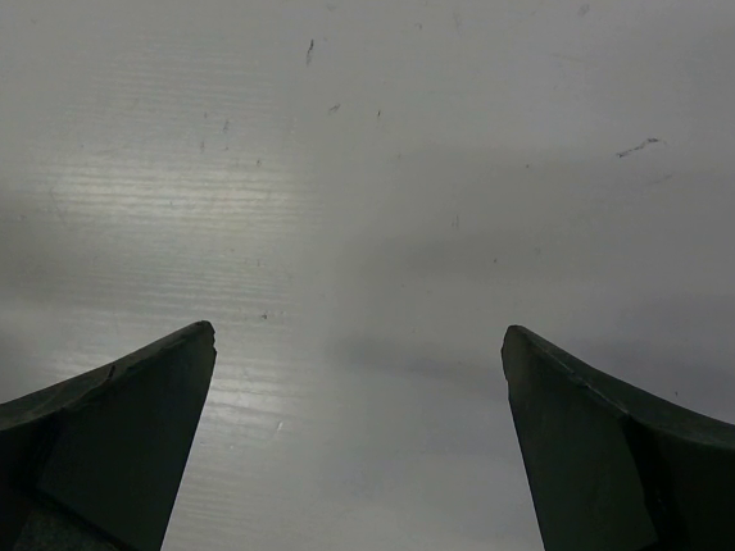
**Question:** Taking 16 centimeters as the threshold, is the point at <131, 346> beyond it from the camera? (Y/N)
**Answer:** Y

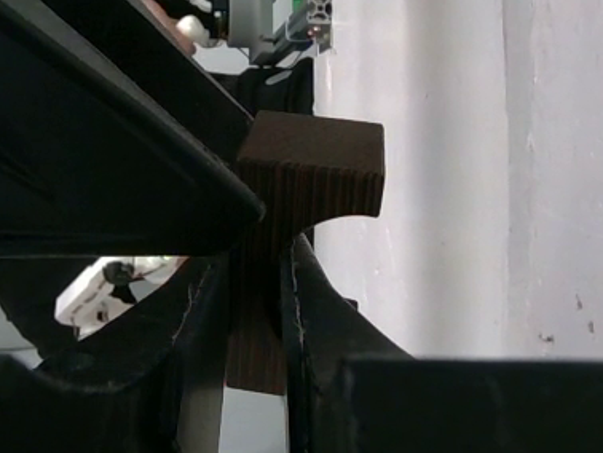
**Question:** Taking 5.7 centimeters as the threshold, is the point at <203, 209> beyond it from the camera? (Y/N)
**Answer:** Y

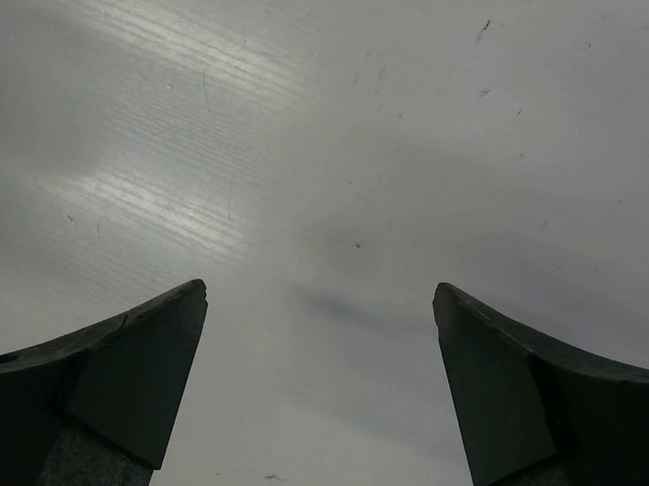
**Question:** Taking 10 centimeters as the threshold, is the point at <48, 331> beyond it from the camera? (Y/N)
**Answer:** Y

